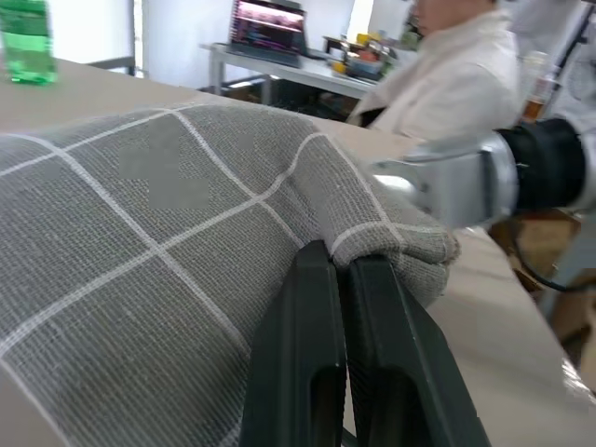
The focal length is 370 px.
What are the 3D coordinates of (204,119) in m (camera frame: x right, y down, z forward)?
(-0.030, -0.034, 0.117)

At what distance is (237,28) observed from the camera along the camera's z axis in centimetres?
139.4

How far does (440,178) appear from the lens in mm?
206

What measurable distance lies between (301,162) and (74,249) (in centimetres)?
6.3

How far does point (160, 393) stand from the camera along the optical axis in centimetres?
6.9

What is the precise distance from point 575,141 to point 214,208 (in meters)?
0.222

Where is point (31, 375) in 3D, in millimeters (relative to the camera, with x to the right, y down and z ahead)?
(-48, 27, 65)

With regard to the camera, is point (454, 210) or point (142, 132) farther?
point (454, 210)

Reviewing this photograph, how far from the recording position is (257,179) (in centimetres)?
11.2

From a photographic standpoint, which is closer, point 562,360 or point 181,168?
point 181,168

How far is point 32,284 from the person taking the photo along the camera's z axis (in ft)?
0.239

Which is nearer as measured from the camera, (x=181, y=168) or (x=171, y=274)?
(x=171, y=274)

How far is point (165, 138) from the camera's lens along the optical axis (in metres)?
0.110

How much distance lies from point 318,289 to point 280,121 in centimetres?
6.6

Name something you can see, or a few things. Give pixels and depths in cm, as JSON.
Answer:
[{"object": "person", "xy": [456, 74], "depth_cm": 73.6}, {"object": "fabric", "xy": [141, 233], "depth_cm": 8.9}]

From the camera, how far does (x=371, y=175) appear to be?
97 millimetres

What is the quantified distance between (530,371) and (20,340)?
0.268 meters

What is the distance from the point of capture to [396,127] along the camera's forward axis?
81.2 cm
